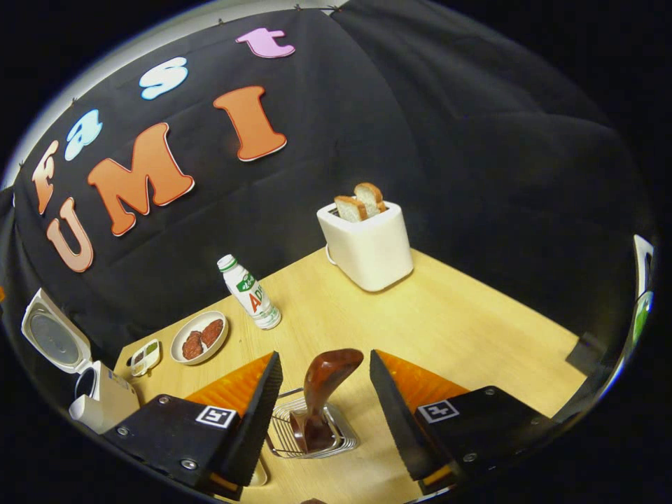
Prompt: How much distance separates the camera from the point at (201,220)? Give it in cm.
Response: 61

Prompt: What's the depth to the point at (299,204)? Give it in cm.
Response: 72

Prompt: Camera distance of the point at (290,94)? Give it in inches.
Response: 22

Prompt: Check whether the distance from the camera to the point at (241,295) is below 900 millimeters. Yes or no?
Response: yes

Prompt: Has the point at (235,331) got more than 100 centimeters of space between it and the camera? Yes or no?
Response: no

